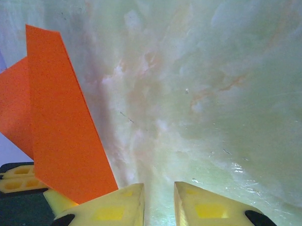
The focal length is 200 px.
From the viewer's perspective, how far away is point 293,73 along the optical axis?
0.217 ft

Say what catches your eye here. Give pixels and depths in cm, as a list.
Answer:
- plane [64,130]: 14.2 cm

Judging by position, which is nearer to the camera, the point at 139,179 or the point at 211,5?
the point at 211,5

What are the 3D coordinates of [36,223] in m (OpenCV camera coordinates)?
(-0.078, 0.076, 0.133)

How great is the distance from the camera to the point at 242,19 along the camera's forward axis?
7.4 centimetres

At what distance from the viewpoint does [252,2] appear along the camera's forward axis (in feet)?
0.23

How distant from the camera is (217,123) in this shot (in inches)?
3.74

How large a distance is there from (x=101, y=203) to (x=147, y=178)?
9.3 cm

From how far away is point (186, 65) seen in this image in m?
0.10

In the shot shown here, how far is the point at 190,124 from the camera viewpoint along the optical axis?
10.9 centimetres

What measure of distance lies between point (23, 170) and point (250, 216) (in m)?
0.17

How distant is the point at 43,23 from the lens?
237 millimetres

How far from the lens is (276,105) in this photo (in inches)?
2.87

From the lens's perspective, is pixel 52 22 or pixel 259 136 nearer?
pixel 259 136

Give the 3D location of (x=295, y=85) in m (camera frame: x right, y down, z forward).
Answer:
(0.051, -0.010, 0.067)

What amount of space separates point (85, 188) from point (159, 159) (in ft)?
0.19

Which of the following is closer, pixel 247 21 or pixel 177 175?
pixel 247 21

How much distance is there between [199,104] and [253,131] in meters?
0.03
